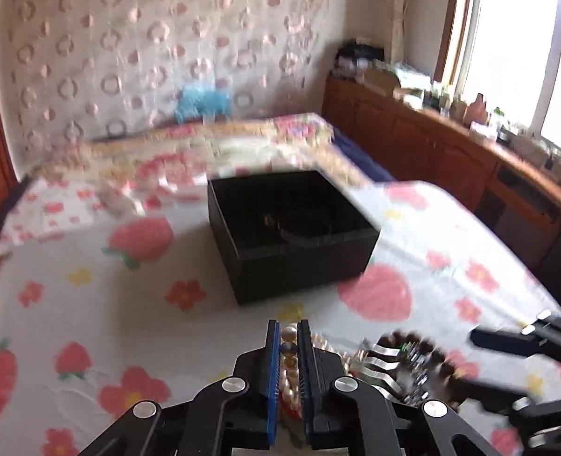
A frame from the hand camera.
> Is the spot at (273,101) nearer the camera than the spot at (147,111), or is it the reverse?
The spot at (147,111).
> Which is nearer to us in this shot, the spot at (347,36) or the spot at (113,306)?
The spot at (113,306).
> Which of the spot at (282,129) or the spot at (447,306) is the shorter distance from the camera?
The spot at (447,306).
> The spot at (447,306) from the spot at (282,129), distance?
About 1.28 m.
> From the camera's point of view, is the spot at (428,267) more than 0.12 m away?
Yes.
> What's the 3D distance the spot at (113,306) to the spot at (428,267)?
About 0.33 m.
